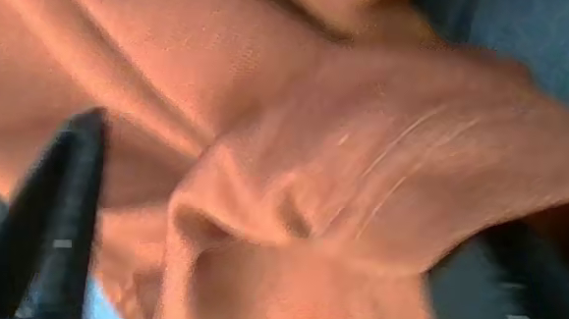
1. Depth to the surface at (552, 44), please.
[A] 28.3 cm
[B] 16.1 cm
B
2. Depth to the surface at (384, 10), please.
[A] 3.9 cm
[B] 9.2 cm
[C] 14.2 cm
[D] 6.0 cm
C
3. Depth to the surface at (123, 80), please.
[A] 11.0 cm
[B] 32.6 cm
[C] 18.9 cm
C
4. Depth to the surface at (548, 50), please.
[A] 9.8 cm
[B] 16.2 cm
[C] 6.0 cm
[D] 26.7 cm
B
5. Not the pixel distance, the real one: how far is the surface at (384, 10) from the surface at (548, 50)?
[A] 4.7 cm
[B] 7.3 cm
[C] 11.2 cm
A
